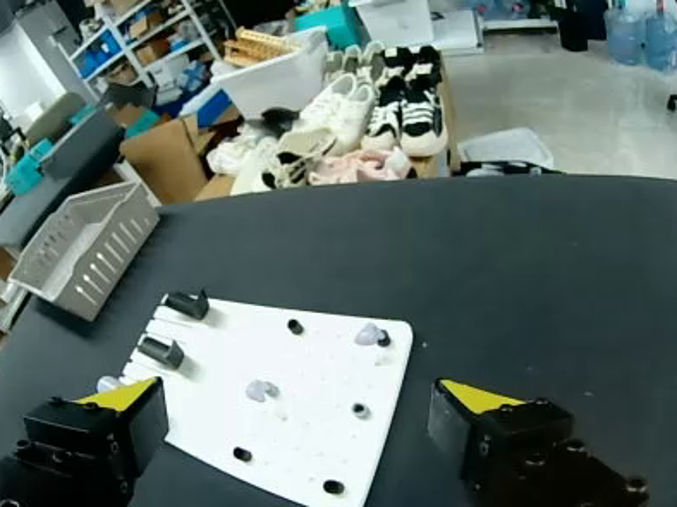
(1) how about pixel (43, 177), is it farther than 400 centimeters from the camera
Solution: no
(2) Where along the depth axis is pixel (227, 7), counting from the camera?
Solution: 290 centimeters
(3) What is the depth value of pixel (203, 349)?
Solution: 33 centimeters
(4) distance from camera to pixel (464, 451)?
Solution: 8 centimeters
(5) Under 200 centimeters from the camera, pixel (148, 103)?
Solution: no
